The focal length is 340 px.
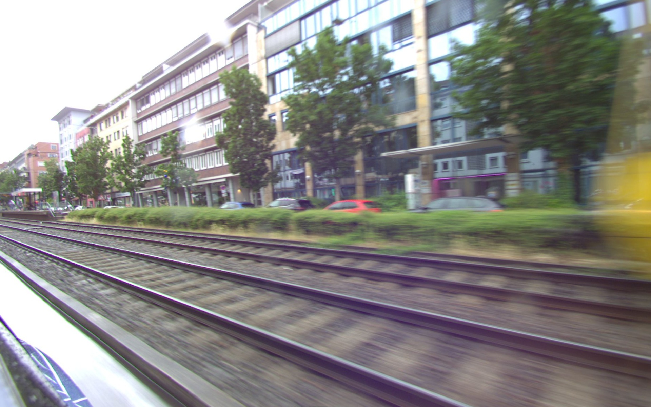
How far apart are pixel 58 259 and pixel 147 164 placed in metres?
41.3

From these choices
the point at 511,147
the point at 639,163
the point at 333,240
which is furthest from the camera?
the point at 511,147

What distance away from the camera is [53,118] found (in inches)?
2975

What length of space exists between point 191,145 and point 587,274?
3933cm

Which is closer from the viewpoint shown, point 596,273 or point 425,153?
point 596,273

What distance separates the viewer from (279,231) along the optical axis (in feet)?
39.5

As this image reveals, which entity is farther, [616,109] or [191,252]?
[616,109]

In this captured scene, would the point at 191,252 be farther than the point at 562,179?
No

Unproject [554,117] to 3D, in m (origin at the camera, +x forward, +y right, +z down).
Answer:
(12.17, 8.42, -2.95)

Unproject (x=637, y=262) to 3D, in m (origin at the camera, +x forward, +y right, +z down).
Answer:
(5.81, 5.45, 1.00)

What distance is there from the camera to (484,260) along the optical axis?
7050 millimetres

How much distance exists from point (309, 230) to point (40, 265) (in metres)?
7.35

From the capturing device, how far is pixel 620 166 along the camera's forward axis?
1496cm

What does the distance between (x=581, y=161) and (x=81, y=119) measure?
84.9 metres

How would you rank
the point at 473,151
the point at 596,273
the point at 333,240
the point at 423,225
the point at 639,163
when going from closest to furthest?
1. the point at 596,273
2. the point at 423,225
3. the point at 333,240
4. the point at 639,163
5. the point at 473,151

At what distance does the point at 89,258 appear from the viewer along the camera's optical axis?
9656 mm

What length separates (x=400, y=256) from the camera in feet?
28.0

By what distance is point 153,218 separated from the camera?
18.9 meters

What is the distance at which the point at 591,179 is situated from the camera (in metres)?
15.6

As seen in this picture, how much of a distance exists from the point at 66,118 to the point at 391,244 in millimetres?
88099

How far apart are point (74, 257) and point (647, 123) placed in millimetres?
21768

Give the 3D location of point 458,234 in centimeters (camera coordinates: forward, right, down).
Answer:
(778, 318, 72)

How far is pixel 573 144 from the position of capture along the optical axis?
13309 millimetres
